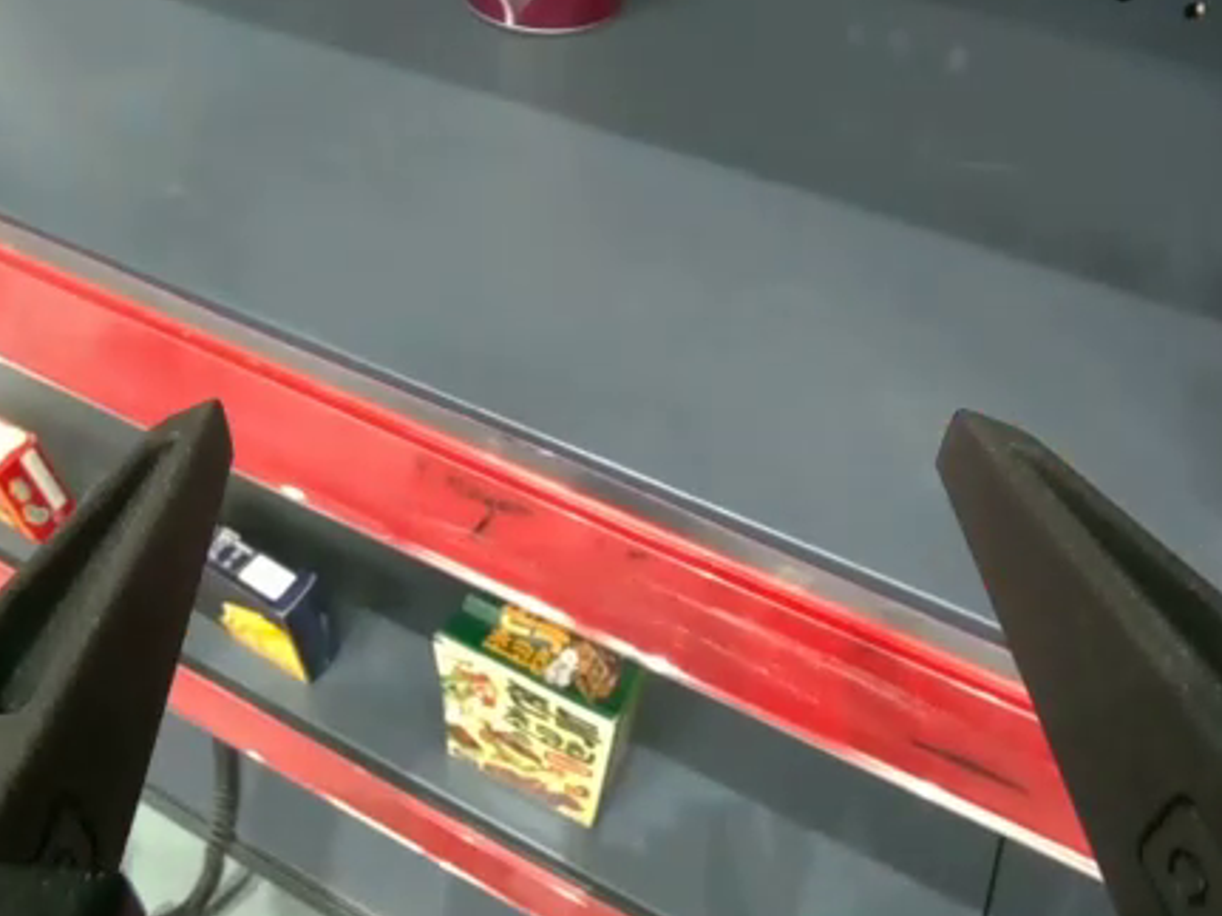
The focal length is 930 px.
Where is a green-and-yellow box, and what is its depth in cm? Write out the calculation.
Location: (540, 690)
Edge pixels: (434, 653), (622, 751)
Span in pixels = sqrt((622 - 434)^2 + (751 - 653)^2) = 212 px
True span: about 11.3 cm
Distance = focal length * true span / span in pixels = 930 * 11.3 / 212 = 49.6 cm
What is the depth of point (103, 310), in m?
0.285
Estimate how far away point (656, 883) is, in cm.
56.0
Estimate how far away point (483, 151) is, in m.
0.324
